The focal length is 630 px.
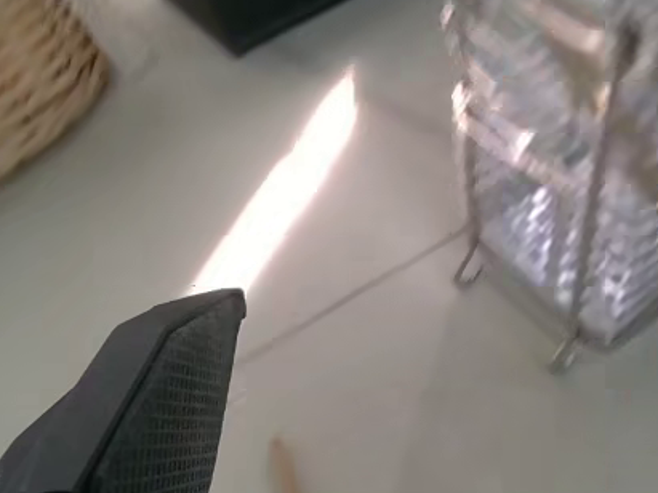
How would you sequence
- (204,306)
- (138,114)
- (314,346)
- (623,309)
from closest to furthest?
1. (204,306)
2. (623,309)
3. (314,346)
4. (138,114)

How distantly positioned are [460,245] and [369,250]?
0.04 meters

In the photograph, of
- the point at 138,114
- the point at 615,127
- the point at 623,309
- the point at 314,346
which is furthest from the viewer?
the point at 138,114

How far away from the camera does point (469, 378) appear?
9.04 inches

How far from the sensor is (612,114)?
0.437 feet

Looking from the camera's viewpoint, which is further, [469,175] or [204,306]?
[469,175]

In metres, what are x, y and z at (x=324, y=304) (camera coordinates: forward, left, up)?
(0.265, 0.002, -0.024)

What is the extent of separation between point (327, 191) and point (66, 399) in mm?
244

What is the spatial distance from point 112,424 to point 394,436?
17.1 centimetres

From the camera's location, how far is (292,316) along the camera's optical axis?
26.5 cm

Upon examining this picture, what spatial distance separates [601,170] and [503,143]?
0.04m

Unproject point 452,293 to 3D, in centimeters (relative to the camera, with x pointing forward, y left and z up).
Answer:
(25.5, -5.0, -1.9)

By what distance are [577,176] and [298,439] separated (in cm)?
13.5

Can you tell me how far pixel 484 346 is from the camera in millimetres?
237

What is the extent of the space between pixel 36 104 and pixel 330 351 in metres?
0.21

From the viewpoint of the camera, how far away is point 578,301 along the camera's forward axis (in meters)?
0.20

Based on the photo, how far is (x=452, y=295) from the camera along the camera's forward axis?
25.4 centimetres

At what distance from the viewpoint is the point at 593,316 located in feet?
0.68

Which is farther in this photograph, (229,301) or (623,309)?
(623,309)

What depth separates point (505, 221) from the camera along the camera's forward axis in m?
0.22

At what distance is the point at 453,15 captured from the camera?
0.541ft

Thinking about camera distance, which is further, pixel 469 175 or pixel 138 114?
pixel 138 114

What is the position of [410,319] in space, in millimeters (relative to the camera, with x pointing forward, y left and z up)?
(252, -33, -29)
